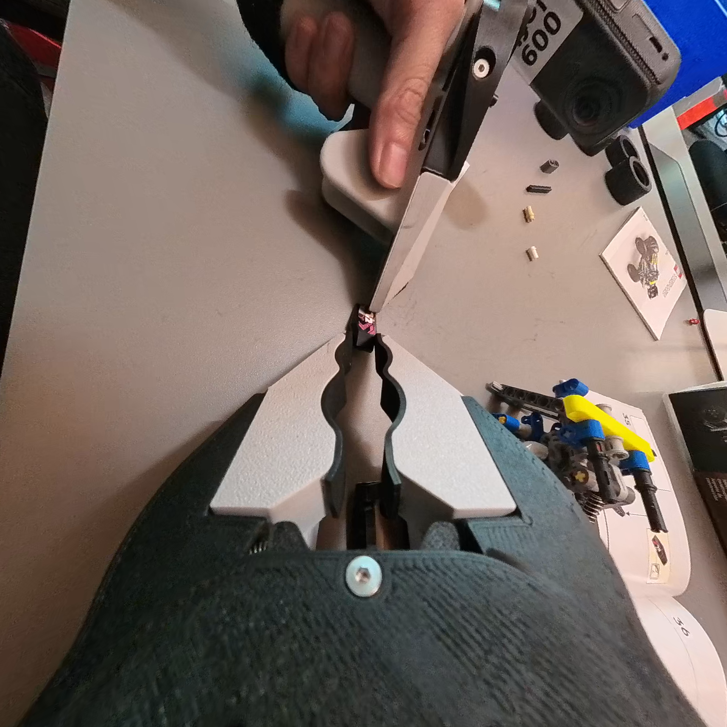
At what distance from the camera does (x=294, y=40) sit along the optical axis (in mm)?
136

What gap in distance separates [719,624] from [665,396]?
0.179m

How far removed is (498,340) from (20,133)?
249 millimetres

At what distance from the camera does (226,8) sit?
0.554 ft

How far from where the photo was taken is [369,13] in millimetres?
130

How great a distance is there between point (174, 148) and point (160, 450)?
0.133 m

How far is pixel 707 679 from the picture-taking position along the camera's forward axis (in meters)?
0.183

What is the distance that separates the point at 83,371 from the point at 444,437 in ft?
0.408

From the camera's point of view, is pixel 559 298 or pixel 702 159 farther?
pixel 702 159

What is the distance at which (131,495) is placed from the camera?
0.105 m

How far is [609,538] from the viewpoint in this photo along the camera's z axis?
0.596ft

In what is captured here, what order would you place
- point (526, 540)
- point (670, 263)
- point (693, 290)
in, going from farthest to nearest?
point (693, 290) → point (670, 263) → point (526, 540)

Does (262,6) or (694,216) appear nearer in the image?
(262,6)

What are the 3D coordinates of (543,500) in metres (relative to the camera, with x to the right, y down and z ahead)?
(0.038, 0.029, 0.065)

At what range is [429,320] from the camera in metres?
0.182

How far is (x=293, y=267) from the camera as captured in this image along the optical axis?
5.97 inches

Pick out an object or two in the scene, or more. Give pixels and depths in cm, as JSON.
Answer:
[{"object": "white leaflet", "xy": [645, 275], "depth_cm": 32.0}, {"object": "brick model", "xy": [582, 444], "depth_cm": 12.7}, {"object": "yellow beam", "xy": [605, 421], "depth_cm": 12.8}, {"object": "grey table", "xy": [177, 236], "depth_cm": 13.1}]

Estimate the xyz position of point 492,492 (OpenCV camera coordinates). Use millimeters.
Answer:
(28, 28, 67)
